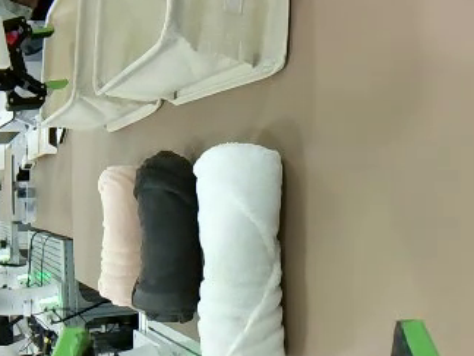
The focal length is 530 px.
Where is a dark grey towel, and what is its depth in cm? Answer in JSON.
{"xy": [164, 189], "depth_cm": 63.1}
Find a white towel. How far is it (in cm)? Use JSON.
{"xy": [239, 178], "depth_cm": 48.2}
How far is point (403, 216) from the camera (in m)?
0.390
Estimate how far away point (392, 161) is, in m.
0.399
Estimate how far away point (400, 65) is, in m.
0.391
